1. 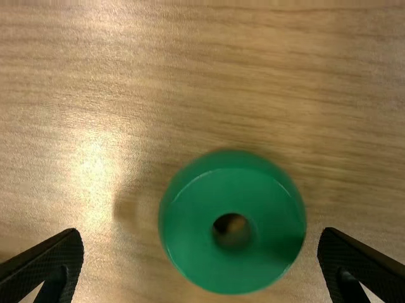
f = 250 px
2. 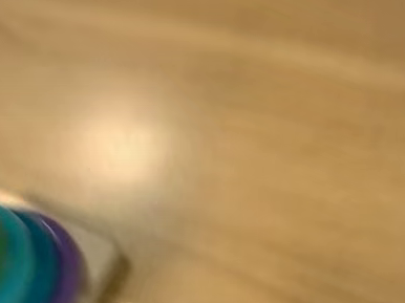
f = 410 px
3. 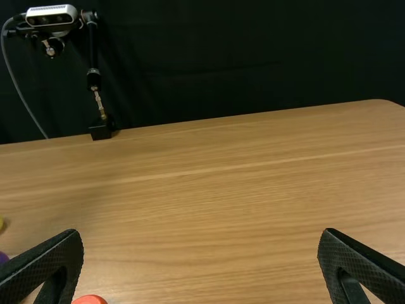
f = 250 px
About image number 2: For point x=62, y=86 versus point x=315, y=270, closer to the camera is point x=315, y=270.
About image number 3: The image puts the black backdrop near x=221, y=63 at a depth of 66 cm.
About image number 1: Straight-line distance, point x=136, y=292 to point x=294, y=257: 8 cm.
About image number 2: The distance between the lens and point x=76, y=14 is 33 cm.
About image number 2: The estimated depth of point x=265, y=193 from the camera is 26 cm.
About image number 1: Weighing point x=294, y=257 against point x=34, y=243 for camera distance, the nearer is point x=294, y=257.
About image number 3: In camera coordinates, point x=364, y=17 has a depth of 61 cm.
